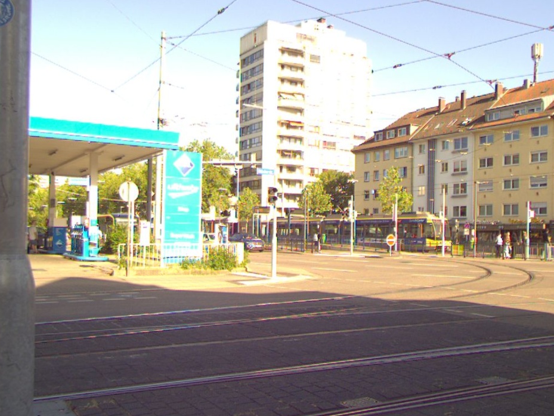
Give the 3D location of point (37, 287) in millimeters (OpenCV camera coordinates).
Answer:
(-5743, 1847, 13846)

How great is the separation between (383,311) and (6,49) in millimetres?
8777

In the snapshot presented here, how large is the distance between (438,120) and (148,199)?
5525 cm

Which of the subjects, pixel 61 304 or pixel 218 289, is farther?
pixel 218 289

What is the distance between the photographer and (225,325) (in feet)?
26.6

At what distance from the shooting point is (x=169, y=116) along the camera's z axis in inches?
1360

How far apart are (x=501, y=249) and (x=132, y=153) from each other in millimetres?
24027

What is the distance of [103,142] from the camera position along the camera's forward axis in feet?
78.6

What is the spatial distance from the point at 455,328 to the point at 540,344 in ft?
3.92

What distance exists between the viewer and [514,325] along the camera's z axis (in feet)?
28.3

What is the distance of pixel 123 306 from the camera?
996 centimetres

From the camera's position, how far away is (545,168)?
6511 cm

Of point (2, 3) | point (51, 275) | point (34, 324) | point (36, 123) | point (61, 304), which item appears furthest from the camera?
point (36, 123)

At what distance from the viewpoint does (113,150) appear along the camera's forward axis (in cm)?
2676

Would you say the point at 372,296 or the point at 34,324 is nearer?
the point at 34,324

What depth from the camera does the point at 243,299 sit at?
11.1 metres

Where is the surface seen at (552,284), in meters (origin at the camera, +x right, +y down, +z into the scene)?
(7.17, 1.93, 15.44)

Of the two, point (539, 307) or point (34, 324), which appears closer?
point (34, 324)

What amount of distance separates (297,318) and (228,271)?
33.7ft

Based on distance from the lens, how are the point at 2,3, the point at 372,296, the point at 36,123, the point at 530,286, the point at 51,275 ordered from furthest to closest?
the point at 36,123, the point at 51,275, the point at 530,286, the point at 372,296, the point at 2,3

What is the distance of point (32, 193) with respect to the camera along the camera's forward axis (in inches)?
1902

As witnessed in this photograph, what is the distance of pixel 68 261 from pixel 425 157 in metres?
64.9

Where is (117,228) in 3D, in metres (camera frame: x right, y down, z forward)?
(-9.45, 1.19, 34.41)
